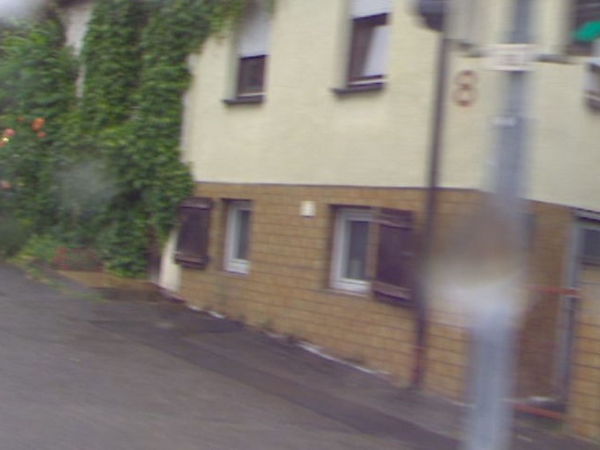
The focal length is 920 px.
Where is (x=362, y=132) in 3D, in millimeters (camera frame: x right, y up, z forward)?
(618, 864, 8886)

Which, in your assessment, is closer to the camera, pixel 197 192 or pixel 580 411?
pixel 580 411

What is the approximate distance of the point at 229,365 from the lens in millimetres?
8095

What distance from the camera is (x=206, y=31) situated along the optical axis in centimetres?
1119

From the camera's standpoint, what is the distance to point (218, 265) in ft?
35.7

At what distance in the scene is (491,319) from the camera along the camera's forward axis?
4271mm

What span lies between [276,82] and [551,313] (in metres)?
4.25

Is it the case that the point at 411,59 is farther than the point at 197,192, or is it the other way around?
the point at 197,192

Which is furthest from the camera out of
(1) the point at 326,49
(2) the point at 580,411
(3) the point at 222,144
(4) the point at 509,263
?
(3) the point at 222,144

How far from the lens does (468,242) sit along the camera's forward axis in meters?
7.66

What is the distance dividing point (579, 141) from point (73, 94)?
27.7 ft

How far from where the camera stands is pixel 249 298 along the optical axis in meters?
10.2

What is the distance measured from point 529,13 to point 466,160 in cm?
344

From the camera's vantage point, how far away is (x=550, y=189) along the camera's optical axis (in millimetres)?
8227

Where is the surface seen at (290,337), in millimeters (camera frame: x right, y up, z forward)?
(-71, -1100, 9421)

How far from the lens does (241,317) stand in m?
10.3

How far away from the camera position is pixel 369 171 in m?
8.73

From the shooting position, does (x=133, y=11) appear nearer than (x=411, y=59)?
No

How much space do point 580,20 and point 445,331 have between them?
402 cm

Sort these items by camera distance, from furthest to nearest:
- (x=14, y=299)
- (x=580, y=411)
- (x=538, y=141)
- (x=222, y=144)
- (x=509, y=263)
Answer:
(x=222, y=144) > (x=14, y=299) > (x=538, y=141) > (x=580, y=411) > (x=509, y=263)

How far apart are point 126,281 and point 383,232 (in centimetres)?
486

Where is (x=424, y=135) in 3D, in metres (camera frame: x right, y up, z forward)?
(1.13, 0.78, 8.21)

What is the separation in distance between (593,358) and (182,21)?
6667mm
